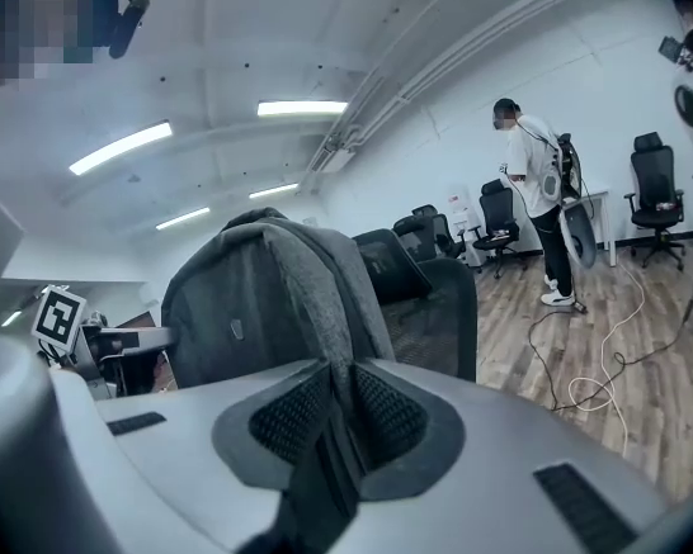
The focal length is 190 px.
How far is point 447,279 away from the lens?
0.416 meters

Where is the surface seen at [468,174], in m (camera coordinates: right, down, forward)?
(1.839, -1.518, 2.360)

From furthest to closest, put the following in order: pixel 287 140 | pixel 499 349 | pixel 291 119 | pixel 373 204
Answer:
pixel 373 204, pixel 287 140, pixel 291 119, pixel 499 349

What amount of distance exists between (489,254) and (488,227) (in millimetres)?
471

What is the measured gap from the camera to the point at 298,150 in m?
3.919

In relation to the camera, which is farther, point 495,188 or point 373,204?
point 373,204

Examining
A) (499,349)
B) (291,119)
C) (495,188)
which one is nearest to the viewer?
(499,349)

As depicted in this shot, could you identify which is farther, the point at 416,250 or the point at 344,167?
the point at 344,167

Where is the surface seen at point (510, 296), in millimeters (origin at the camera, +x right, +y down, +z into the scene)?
(1673, 212, 1609)

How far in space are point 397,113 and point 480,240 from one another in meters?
2.724

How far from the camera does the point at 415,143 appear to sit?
284.6 cm

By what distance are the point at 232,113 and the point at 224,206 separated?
2.961 meters

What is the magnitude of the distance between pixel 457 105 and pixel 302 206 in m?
4.831

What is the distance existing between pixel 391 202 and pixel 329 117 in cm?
215.3

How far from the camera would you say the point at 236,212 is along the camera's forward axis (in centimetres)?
486.5

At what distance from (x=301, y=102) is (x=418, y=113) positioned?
2.034 metres

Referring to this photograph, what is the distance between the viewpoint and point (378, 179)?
3903mm

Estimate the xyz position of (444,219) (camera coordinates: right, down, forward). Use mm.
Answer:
(1209, -692, 2145)

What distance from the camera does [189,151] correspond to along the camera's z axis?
212.4 centimetres

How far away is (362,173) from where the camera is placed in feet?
13.881

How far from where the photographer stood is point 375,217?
176.06 inches

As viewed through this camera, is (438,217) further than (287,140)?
No

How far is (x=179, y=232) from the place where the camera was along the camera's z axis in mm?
4154
